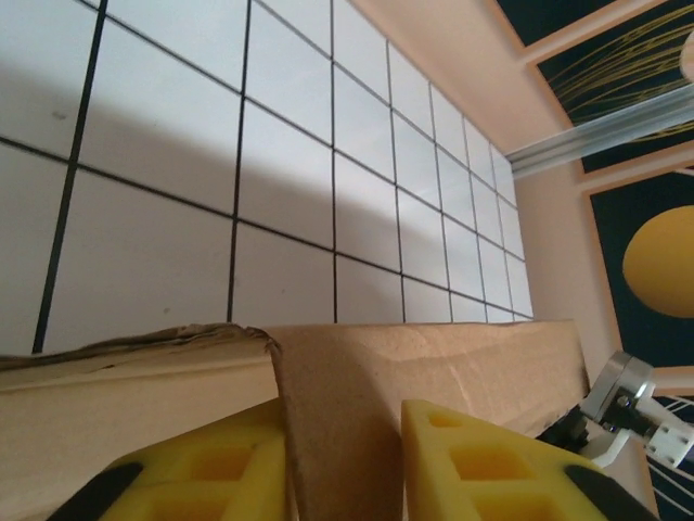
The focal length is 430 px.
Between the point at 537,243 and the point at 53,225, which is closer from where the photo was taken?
the point at 53,225

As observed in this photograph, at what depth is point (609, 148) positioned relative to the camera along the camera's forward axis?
76.0 cm

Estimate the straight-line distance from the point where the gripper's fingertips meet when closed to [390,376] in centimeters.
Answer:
1.3

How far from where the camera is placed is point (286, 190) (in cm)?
33.4

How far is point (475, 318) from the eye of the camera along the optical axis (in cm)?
54.5

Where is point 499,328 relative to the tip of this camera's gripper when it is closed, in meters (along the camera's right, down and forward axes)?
(0.058, -0.009, 0.070)

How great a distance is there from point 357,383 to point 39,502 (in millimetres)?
169

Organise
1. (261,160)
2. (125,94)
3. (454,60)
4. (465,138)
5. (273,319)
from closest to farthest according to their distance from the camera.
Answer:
1. (125,94)
2. (273,319)
3. (261,160)
4. (454,60)
5. (465,138)

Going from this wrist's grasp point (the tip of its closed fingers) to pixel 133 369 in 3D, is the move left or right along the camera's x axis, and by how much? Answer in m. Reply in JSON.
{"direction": "left", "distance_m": 0.106}

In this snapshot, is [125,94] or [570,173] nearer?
[125,94]

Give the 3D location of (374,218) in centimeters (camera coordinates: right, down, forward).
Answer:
(2.9, -4.3, 41.9)

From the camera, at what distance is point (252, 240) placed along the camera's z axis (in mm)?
298

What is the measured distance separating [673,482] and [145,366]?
0.741 m

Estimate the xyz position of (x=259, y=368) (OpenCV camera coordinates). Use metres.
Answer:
(-0.053, 0.066, 0.269)

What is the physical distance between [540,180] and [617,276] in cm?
23.2

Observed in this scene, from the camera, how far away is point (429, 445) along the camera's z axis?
0.070m

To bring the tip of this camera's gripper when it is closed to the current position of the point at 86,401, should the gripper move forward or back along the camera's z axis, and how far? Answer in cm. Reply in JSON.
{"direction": "forward", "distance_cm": 9.8}

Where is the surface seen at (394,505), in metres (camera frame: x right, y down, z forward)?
(0.009, 0.046, 0.080)

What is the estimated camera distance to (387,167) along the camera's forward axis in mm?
458

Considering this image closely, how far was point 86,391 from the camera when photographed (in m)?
0.193

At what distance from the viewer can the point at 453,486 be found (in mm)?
59

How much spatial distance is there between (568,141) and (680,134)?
0.165 m

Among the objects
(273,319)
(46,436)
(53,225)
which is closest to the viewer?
(46,436)

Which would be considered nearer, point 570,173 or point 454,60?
point 454,60

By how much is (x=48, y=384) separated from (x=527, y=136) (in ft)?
2.699

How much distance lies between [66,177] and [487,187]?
0.600 metres

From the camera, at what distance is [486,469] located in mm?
72
